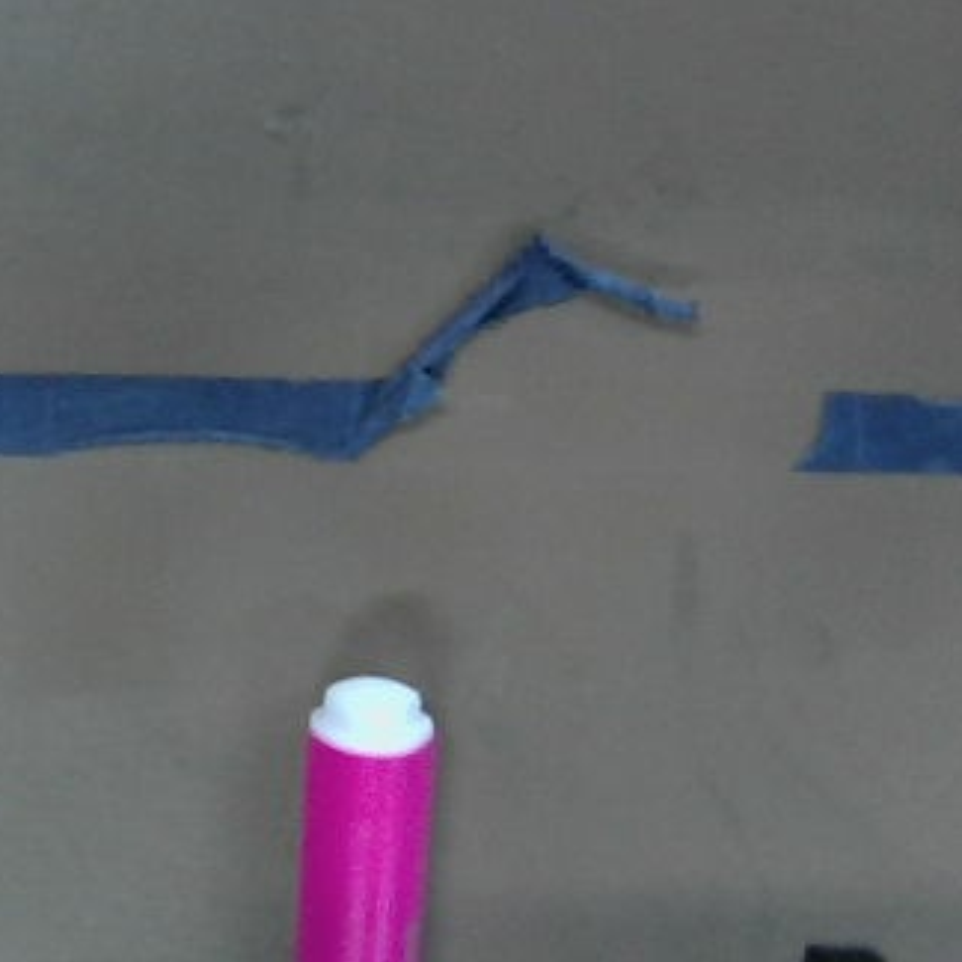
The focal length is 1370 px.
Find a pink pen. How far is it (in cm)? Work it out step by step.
Pixel: (372, 734)
Endpoints: (299, 937), (417, 944)
Size in pixels = √((417 − 299)² + (944 − 937)²) = 118 px
True size ≈ 1.5 cm
Depth = focal length × true size / size in pixels = 1370 × 1.5 / 118 = 17.4 cm
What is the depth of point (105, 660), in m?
0.174
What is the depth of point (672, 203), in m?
0.167
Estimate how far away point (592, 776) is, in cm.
17.9
